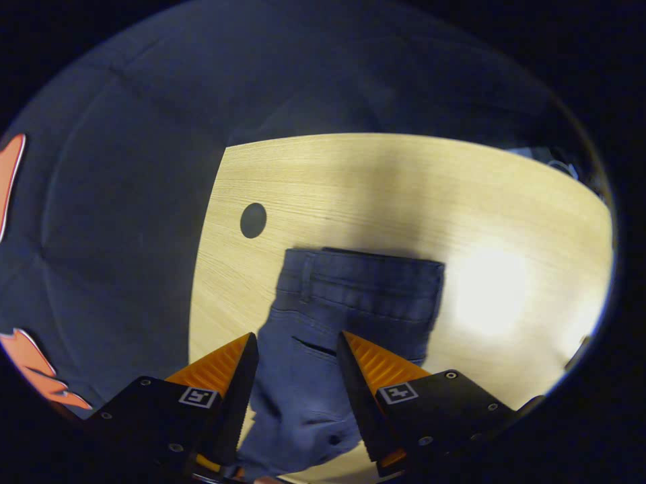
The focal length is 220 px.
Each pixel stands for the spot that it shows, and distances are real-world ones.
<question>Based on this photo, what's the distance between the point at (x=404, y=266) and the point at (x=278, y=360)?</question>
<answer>~198 mm</answer>
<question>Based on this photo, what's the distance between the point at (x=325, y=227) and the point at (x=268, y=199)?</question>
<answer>~102 mm</answer>
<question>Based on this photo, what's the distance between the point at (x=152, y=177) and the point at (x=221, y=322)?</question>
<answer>~301 mm</answer>
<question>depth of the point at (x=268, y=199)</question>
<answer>~288 mm</answer>
